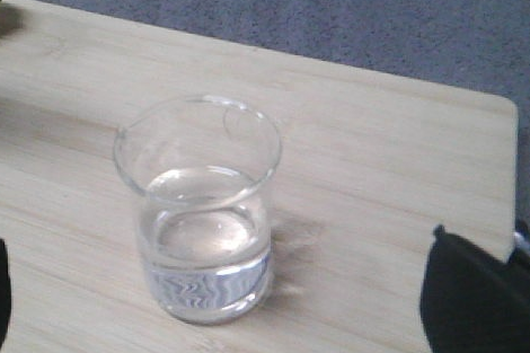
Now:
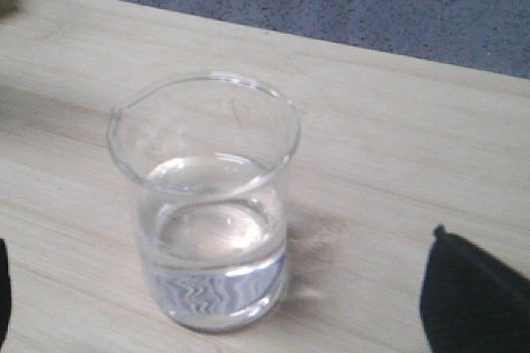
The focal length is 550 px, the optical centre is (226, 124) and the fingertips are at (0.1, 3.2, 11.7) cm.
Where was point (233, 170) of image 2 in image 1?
[224, 181]
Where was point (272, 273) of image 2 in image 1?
[258, 272]
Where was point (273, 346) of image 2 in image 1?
[259, 336]
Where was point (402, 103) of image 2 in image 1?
[378, 117]
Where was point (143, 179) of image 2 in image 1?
[144, 190]
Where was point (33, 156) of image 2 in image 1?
[40, 166]
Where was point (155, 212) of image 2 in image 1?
[153, 218]
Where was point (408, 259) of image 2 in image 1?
[380, 259]
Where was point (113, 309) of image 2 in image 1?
[116, 304]
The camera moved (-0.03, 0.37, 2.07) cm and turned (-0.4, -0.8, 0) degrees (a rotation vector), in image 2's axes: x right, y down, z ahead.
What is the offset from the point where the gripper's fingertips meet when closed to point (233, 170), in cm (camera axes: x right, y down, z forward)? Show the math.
In image 1: (224, 181)
Lens distortion: small
Corrected for the turn = (224, 181) rotated by (0.4, 0.8, 0) degrees = (232, 177)
Shift in y = 177 - 170 = 7 px, too small to triangulate
Depth by eye: about 17.6 cm
Right of the camera = (x - centre x) * depth / focal length = (233 - 226) * 17.6 / 550 = 0.2 cm
Down from the camera = (y - centre y) * depth / focal length = (170 - 124) * 17.6 / 550 = 1.5 cm
From the fingertips = (right, down, depth) - fingertips = (0.2, 1.5, 17.6) - (0.1, 3.2, 11.7) = (0.1, -1.7, 5.9) cm
Between the fingers? no
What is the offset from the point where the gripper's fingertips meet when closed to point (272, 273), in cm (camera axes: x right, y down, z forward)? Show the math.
In image 1: (258, 272)
Lens distortion: small
Corrected for the turn = (258, 272) rotated by (0.4, 0.8, 0) degrees = (266, 268)
Shift in x = 266 - 272 = -6 px, too small to triangulate
Depth by eye: about 16.7 cm
Right of the camera = (x - centre x) * depth / focal length = (272 - 226) * 16.7 / 550 = 1.4 cm
Down from the camera = (y - centre y) * depth / focal length = (273 - 124) * 16.7 / 550 = 4.5 cm
From the fingertips = (right, down, depth) - fingertips = (1.4, 4.5, 16.7) - (0.1, 3.2, 11.7) = (1.3, 1.3, 5.0) cm
Between the fingers? no
